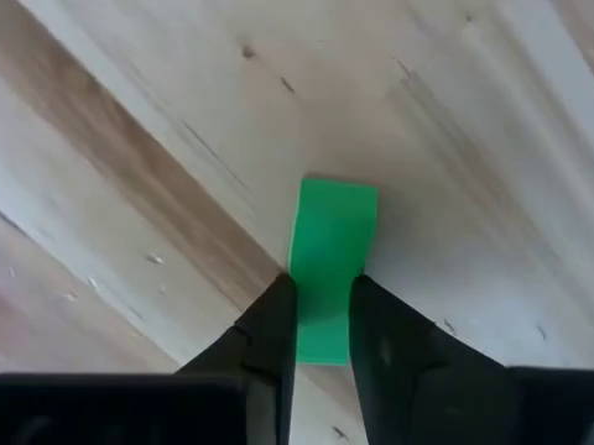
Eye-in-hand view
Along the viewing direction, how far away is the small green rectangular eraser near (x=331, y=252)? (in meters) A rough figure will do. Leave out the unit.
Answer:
0.10
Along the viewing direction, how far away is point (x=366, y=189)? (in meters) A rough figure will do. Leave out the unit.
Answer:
0.10
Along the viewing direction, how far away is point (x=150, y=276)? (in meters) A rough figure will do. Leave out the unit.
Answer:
0.11
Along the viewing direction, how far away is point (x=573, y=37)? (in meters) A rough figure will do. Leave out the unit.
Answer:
0.09
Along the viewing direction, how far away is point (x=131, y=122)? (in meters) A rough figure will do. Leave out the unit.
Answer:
0.09
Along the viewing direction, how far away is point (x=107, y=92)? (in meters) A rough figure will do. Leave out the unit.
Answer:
0.09
